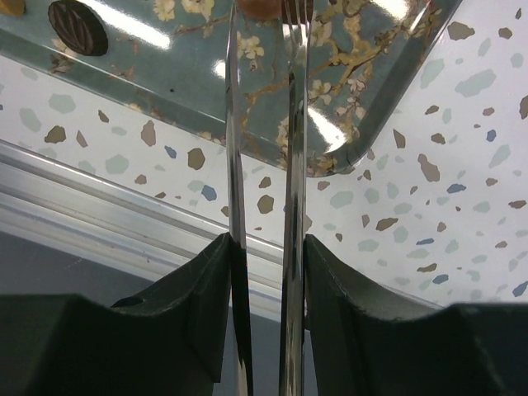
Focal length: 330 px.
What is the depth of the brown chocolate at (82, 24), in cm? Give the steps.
Real span ≈ 2.6 cm
Opposite edges: (62, 39), (95, 16)
Span in the image = sqrt((95 - 62)^2 + (39 - 16)^2) = 40 px
Distance = focal length * real span / span in the image = 330 * 2.6 / 40 = 21.4 cm
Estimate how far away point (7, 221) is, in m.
0.29
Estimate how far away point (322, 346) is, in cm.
9.2
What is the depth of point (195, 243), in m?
0.30
